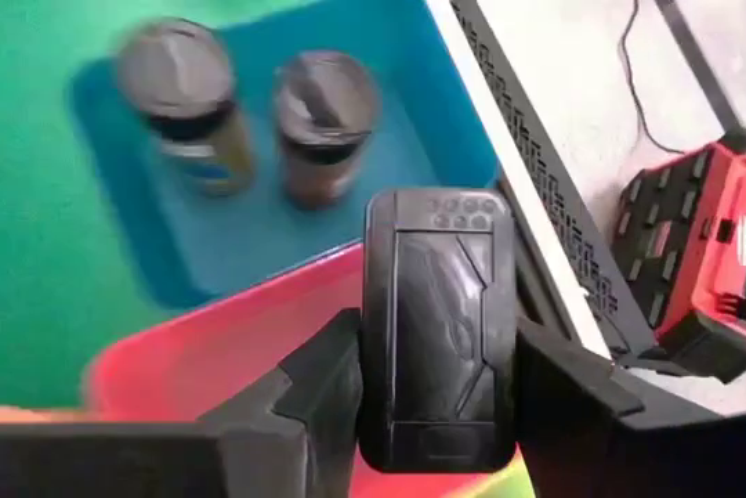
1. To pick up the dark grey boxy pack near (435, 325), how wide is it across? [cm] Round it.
3 centimeters
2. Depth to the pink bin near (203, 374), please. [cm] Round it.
26 centimeters
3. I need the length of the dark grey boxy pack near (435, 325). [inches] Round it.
2 inches
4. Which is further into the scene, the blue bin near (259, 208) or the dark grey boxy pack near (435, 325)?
The blue bin
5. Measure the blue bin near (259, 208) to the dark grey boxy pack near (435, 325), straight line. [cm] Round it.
22 centimeters
